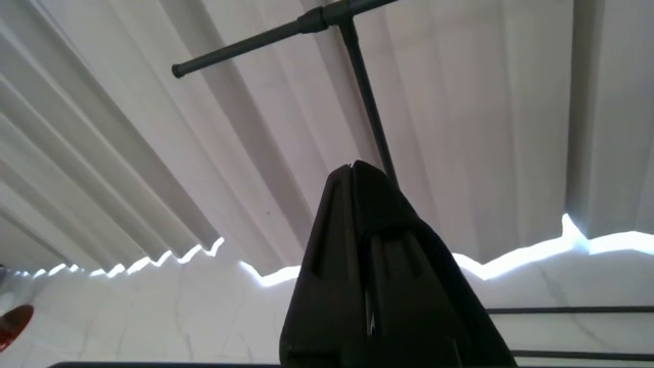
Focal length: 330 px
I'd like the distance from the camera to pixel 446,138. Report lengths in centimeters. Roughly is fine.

~105 centimeters

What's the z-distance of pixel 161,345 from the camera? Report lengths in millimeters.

~1595 millimeters

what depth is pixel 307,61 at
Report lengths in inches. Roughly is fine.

~39 inches

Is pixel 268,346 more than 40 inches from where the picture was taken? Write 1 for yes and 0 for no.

1

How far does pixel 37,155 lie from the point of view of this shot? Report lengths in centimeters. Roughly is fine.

~151 centimeters

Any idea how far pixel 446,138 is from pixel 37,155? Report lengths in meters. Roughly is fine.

~1.77 meters

